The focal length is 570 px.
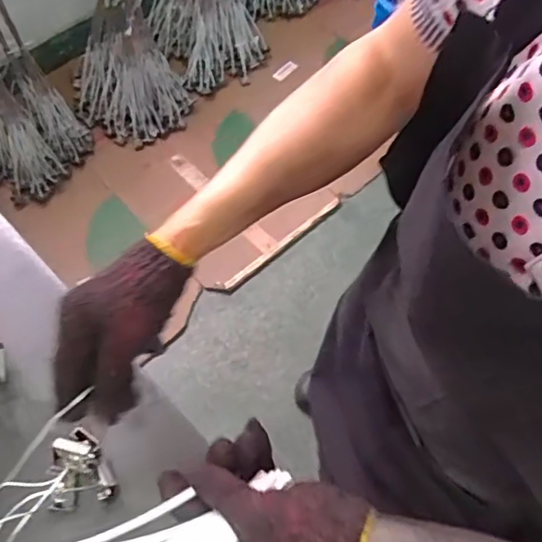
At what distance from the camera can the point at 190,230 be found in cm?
43.5

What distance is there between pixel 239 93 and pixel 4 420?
1.352 metres

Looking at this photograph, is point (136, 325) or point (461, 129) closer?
point (461, 129)

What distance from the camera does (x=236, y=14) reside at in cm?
163.7

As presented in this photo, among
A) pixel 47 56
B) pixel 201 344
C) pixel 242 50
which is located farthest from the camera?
pixel 242 50

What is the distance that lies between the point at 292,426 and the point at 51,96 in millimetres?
1047

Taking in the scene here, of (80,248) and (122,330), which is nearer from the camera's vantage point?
(122,330)

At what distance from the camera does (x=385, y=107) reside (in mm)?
450

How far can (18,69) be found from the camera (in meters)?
1.434

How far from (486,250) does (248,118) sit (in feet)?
4.781

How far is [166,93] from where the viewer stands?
5.323ft

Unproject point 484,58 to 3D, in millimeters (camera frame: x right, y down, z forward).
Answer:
(97, -100, 280)

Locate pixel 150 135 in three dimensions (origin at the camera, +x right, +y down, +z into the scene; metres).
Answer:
(-0.352, -0.394, 1.597)

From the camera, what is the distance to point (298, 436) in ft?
4.193

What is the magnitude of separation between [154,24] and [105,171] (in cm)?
48.6

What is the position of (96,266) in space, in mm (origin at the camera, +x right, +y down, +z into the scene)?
(-452, -14, 1408)

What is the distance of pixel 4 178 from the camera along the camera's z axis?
150.0 cm

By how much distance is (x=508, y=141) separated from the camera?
290 millimetres

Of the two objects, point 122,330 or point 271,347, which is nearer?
point 122,330

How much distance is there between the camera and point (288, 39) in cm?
178.3

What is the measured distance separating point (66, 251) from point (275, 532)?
122.0 cm

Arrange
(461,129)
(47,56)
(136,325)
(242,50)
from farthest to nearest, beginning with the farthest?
(242,50) > (47,56) > (136,325) > (461,129)

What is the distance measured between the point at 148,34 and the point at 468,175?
1569mm
